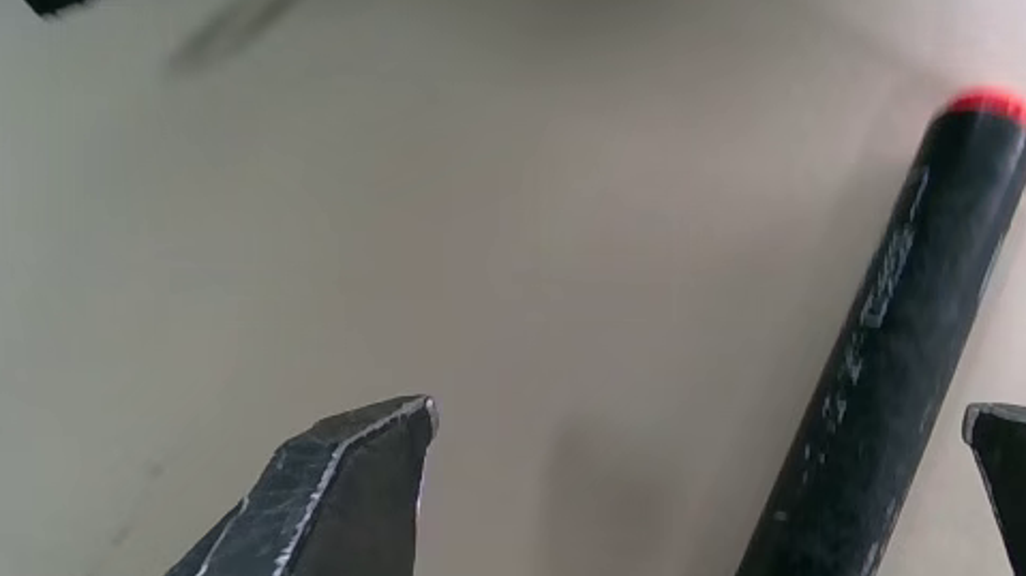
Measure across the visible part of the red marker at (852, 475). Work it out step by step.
Actual size ≈ 1.7 cm
Opposite edges: (789, 449), (904, 496)
Size in pixels = sqrt((904 - 789)^2 + (496 - 449)^2) = 124 px
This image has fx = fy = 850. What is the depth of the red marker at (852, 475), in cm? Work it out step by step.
Distance = focal length * actual size / size in pixels = 850 * 1.7 / 124 = 11.7 cm
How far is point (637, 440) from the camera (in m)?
0.131
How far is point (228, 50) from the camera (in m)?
0.149
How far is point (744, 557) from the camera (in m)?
0.120
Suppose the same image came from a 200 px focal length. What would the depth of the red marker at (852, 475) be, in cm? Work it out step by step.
Distance = focal length * actual size / size in pixels = 200 * 1.7 / 124 = 2.7 cm
